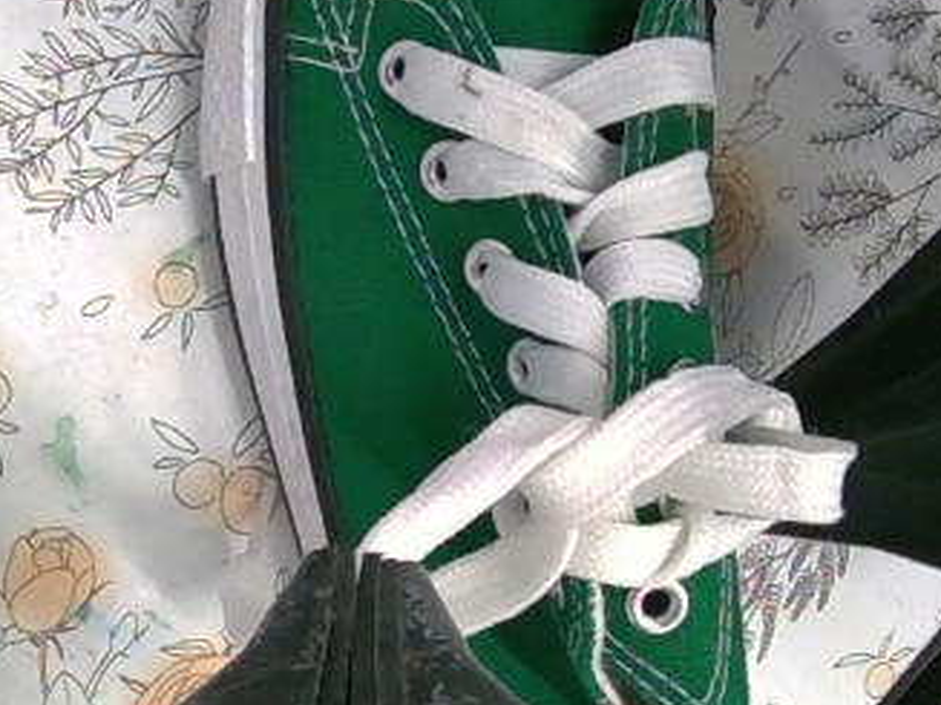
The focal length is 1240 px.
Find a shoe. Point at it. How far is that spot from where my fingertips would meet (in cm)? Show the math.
Where the fingertips would meet: pixel (370, 586), depth ≈ 14.9 cm
Shoe: pixel (461, 1), depth ≈ 19.4 cm
Forward = object depth - fingertip depth = 19.4 - 14.9 = 4.5 cm
Right of the fingertips ≈ 1.4 cm
Down from the fingertips ≈ -8.6 cm
Distance = sqrt(forward^2 + right^2 + down^2) = sqrt(4.5^2 + 1.4^2 + (-8.6)^2) = 9.8 cm
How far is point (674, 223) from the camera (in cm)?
19.2
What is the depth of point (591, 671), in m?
0.195
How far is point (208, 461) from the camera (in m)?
0.231
